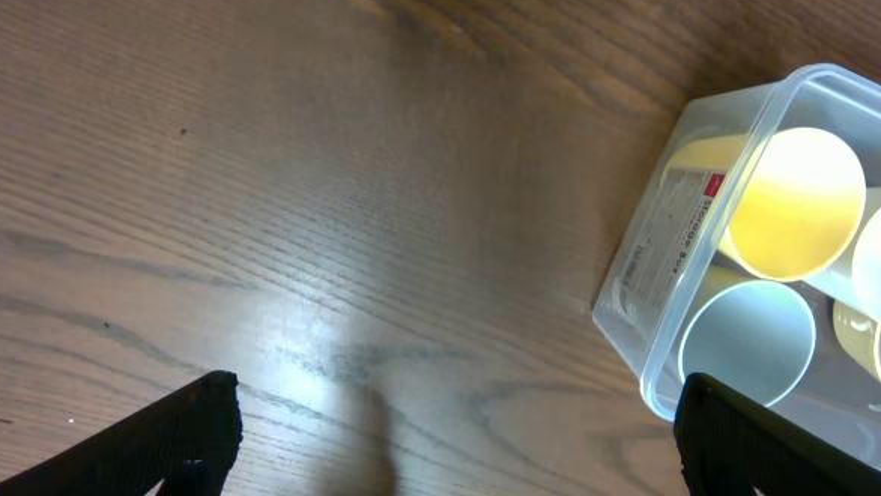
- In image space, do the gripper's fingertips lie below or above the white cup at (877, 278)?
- Below
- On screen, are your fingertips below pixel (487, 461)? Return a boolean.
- False
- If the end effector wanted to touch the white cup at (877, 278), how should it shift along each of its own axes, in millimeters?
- 223 mm to the right / 63 mm down / 145 mm forward
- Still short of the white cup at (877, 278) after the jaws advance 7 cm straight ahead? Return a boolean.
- True
